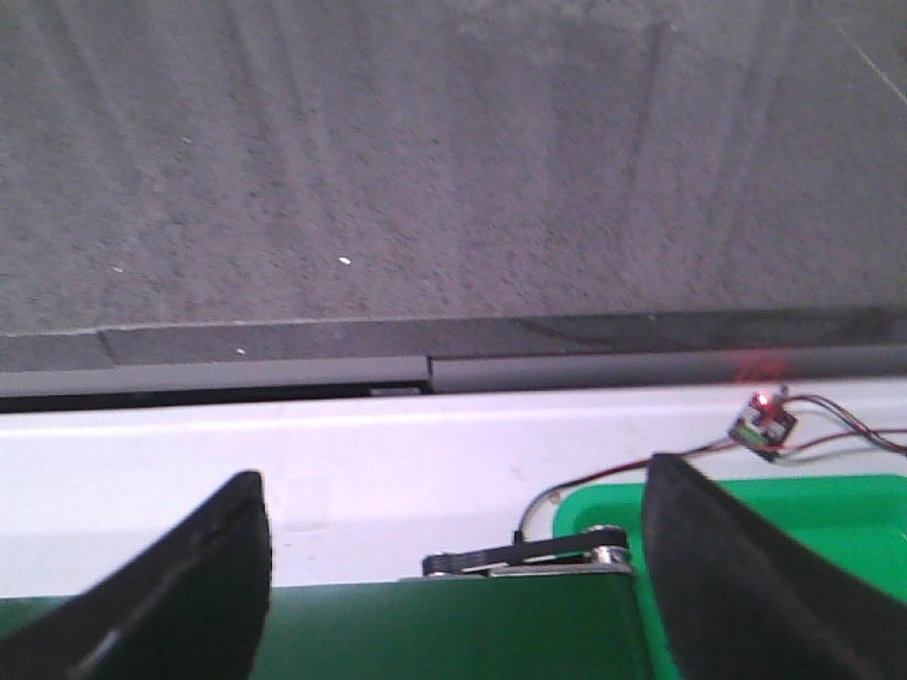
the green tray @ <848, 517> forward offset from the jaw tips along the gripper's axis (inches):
11.3
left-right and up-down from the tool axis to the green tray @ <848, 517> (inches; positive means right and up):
[10.0, -8.2]
